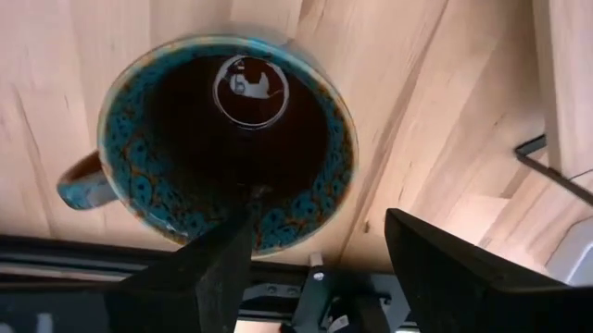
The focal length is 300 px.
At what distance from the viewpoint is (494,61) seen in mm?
214

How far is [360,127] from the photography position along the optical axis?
0.234 metres

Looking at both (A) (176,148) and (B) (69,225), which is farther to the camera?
(B) (69,225)

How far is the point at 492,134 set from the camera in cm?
24.5

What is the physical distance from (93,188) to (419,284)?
139mm

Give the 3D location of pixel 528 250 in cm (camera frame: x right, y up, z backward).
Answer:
(25.6, -8.9, -32.4)

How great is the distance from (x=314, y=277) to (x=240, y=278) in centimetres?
21.8

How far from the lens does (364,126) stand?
23.4 centimetres

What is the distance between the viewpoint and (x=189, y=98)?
7.66 inches

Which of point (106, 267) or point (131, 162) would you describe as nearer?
point (131, 162)

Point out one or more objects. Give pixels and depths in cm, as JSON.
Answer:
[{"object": "dark brown mug", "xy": [227, 139], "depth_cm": 21.4}]

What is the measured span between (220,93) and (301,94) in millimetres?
57

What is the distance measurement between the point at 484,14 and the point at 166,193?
0.225 m

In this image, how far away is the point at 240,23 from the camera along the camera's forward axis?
19.2 cm

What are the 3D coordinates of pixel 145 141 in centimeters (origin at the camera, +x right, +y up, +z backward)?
(-6.7, 1.3, -13.5)

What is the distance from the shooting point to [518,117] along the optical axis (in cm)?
23.8

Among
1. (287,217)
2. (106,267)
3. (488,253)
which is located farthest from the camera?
(106,267)

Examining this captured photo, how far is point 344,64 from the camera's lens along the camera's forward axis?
0.684 feet
